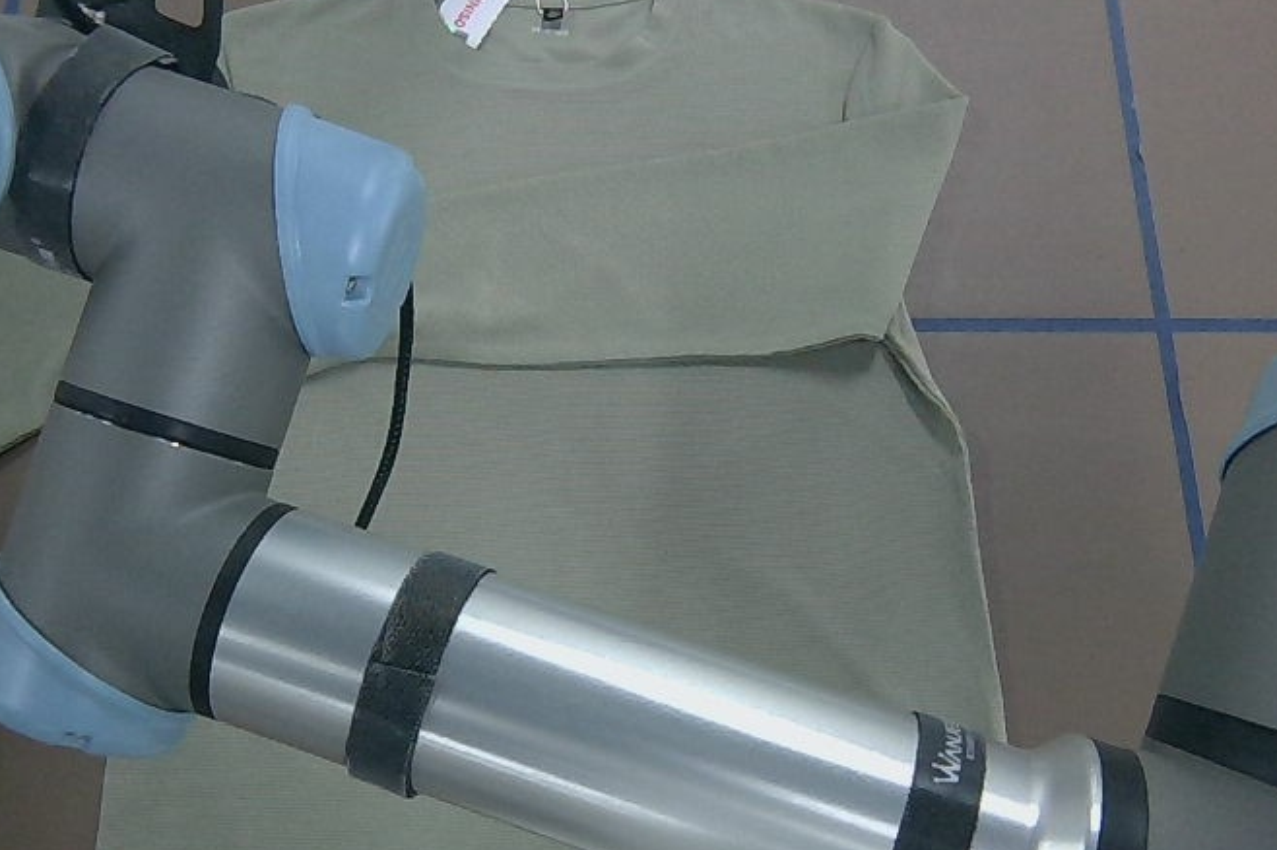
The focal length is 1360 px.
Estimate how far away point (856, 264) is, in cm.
89.4
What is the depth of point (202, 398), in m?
0.43
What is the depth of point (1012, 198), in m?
0.94
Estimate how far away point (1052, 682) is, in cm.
81.9
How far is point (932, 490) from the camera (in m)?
0.86
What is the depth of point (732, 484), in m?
0.86
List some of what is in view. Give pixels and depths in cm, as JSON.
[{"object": "olive green long-sleeve shirt", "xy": [672, 350], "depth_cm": 88.8}]
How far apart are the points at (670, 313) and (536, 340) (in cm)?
9.0
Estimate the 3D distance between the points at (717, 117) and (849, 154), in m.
0.10
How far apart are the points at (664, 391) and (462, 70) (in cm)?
28.5
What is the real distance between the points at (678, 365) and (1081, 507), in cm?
27.1
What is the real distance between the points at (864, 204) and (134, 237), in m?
0.60
